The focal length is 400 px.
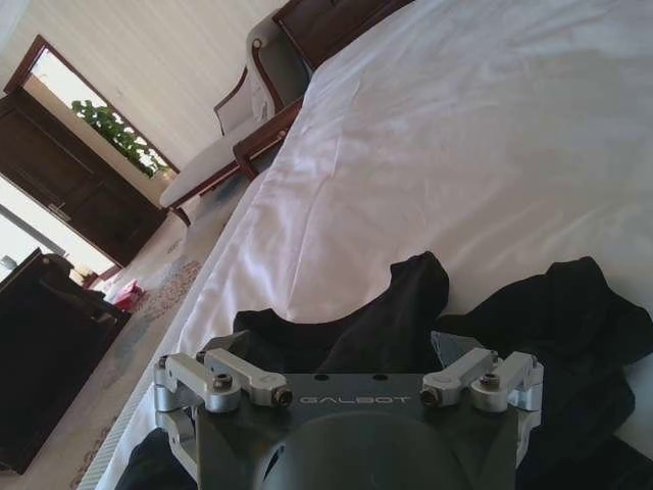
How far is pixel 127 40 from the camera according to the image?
3.506 m

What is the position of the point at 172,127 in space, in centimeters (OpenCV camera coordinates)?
(-150.5, -121.8, 402.5)

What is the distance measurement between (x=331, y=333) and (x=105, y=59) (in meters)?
4.273

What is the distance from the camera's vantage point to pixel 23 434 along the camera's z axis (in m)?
2.399

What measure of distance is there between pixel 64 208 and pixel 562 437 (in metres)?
4.903

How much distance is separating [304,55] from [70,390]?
2815 mm

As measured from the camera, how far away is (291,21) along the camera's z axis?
8.971 ft

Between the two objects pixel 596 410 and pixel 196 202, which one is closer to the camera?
pixel 596 410

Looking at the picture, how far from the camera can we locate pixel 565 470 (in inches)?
7.59

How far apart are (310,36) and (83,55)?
234.4cm

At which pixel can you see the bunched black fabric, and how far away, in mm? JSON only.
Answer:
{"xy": [571, 317], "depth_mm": 222}

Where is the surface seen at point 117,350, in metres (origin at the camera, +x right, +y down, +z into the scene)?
(-1.392, 0.705, 2.710)

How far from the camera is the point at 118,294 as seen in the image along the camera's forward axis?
3360 millimetres

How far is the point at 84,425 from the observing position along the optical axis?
2215mm

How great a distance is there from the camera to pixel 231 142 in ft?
11.055

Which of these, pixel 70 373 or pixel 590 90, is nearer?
pixel 590 90

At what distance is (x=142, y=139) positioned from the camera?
418.2 cm

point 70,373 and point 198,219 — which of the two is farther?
point 198,219
